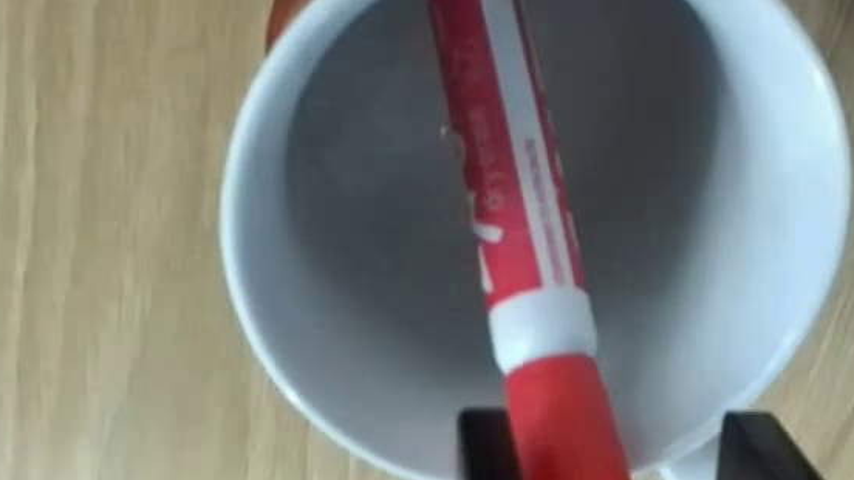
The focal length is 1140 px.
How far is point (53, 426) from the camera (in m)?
0.29
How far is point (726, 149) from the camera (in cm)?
19.5
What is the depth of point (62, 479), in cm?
29.8
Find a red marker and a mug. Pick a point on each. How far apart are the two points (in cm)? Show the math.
Red marker: at (539, 186), depth ≈ 18.9 cm
Mug: at (809, 186), depth ≈ 16.5 cm
Gap across the image ≈ 3.7 cm
Depth gap = 18.9 − 16.5 = 2.4 cm
Straight-line distance = √(gap across the image² + depth gap²) = √(3.7² + 2.4²) = 4.4 cm
